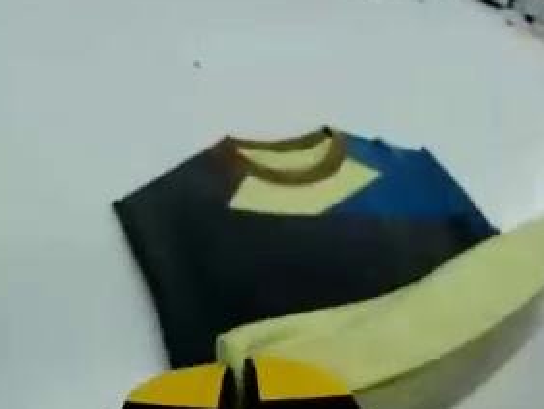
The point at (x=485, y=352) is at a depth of 30 centimetres.
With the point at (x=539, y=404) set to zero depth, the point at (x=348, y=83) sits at 27 centimetres.
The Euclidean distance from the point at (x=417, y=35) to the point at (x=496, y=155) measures 41 centimetres.
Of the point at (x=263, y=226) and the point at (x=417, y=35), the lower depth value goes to the point at (x=263, y=226).
